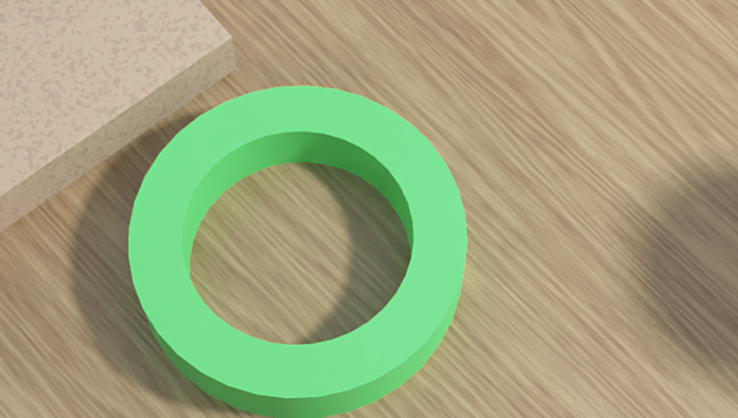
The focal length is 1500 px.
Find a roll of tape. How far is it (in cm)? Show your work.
Position in the image: (256, 147)
Edge pixels: (129, 252), (465, 252)
Apparent span = 465 - 129 = 336 px
Real span ≈ 10.9 cm
Depth = focal length × real span / apparent span = 1500 × 10.9 / 336 = 48.7 cm
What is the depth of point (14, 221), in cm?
51.6
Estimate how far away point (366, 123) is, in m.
0.51
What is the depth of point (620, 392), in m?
0.49
